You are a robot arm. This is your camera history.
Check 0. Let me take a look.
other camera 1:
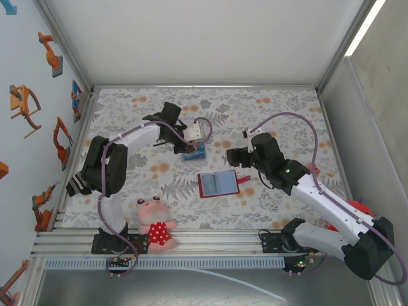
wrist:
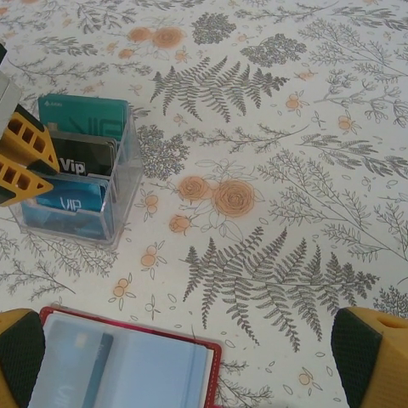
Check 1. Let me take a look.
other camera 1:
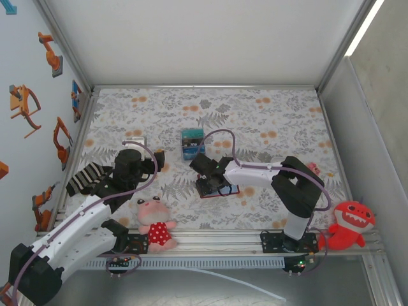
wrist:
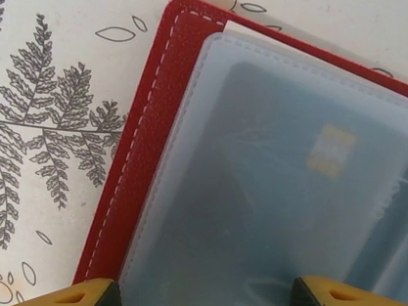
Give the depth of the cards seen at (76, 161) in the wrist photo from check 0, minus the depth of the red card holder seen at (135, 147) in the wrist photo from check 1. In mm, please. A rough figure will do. 212mm
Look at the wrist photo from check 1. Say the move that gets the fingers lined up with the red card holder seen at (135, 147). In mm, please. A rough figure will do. left: 17mm, up: 33mm
